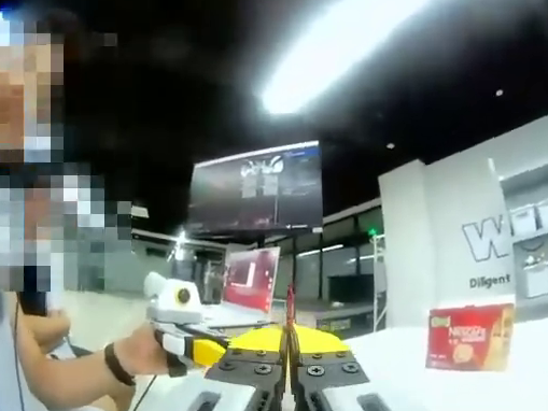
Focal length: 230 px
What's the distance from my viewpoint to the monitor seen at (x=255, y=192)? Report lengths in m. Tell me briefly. Approximately 0.86 meters.
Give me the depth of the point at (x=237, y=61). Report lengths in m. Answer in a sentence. It's 1.64 meters away.
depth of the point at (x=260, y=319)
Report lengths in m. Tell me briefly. Somewhere near 0.67 meters.
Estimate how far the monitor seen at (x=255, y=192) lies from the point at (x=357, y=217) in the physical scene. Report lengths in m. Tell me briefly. 3.47 meters
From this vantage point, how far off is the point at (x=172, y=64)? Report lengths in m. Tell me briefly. 1.61 meters.
